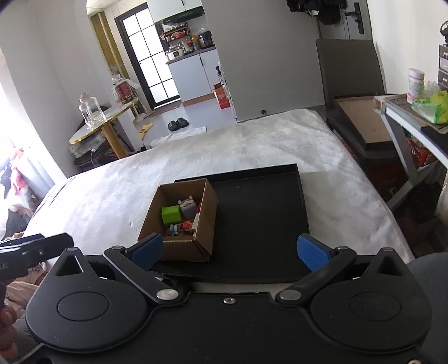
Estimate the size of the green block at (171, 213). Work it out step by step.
True size: about 5.2 cm
Edges: (169, 206), (174, 224)
Apparent size = sqrt((174 - 169)^2 + (224 - 206)^2) = 19 px
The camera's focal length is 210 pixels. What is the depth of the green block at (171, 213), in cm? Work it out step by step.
Distance = focal length * true size / apparent size = 210 * 5.2 / 19 = 57.5 cm
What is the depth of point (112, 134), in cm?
124.9
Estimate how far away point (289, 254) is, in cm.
43.2
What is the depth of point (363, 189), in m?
0.483
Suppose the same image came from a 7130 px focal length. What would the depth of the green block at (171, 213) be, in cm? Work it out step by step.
Distance = focal length * true size / apparent size = 7130 * 5.2 / 19 = 1951.4 cm
